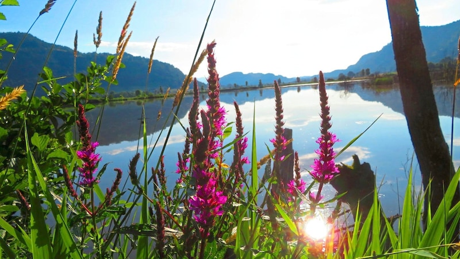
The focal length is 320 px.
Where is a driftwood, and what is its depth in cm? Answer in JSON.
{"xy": [356, 186], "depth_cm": 177.8}
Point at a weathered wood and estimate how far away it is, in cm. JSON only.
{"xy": [287, 159], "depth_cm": 157.6}
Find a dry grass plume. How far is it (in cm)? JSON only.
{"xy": [189, 78], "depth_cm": 66.1}
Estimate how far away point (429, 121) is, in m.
1.331
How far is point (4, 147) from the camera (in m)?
0.859
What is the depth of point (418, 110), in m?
1.335
